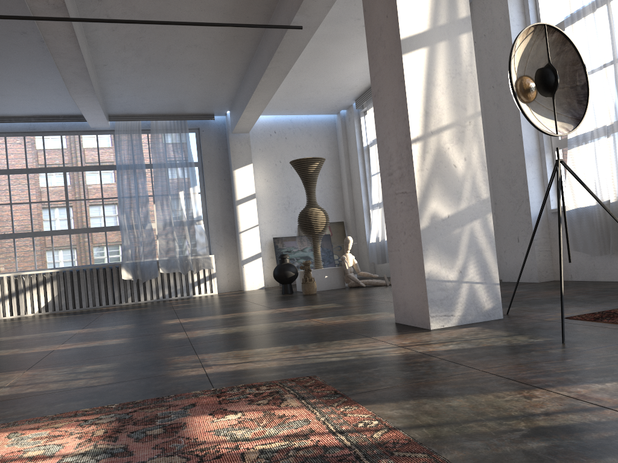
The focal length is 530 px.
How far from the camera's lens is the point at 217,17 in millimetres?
7294

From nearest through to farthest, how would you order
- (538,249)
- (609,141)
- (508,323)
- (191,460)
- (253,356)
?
1. (191,460)
2. (253,356)
3. (508,323)
4. (609,141)
5. (538,249)

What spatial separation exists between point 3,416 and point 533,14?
22.1ft

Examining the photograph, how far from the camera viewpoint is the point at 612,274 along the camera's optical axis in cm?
568

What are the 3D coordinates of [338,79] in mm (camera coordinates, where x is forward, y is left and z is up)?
(10343, -123, 3175)

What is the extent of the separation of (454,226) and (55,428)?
270 centimetres

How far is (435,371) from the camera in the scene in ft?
7.93

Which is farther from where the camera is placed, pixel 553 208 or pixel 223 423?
pixel 553 208

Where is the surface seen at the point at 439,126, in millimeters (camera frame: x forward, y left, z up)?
(3755, -753, 818)

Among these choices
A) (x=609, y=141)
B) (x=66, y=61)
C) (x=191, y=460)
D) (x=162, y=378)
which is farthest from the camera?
(x=66, y=61)

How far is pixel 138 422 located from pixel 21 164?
10702 millimetres

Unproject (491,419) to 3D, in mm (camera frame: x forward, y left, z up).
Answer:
(1697, -508, -560)

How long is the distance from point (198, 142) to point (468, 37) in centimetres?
906

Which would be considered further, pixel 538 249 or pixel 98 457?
pixel 538 249

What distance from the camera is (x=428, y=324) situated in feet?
12.1

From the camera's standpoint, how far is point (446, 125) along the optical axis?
149 inches

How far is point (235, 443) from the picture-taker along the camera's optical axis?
1.67 meters

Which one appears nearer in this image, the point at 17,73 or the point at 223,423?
the point at 223,423

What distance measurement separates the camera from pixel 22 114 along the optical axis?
34.5ft

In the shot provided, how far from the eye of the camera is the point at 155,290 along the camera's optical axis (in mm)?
11216

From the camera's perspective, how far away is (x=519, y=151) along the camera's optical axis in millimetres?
6572

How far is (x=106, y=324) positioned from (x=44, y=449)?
17.6 feet

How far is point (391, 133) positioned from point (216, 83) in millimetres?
6814
